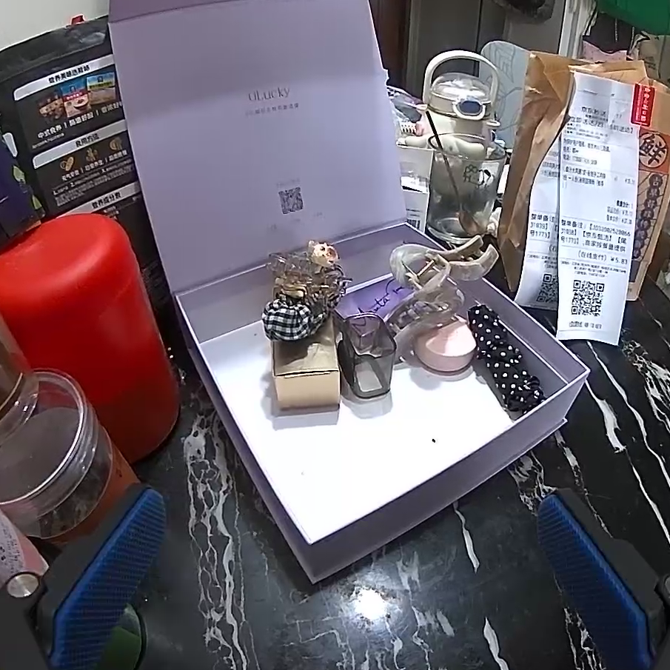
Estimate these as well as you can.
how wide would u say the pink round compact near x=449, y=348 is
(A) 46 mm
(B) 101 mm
(A)
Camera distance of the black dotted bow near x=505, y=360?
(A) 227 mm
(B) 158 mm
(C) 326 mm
(C)
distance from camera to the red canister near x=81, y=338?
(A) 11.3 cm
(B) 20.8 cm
(B)
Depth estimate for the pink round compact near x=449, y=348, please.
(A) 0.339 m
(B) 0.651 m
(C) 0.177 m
(A)
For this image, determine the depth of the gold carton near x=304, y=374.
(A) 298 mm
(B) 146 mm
(A)
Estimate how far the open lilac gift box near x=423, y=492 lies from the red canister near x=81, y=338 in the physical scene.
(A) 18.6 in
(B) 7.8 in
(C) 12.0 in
(B)
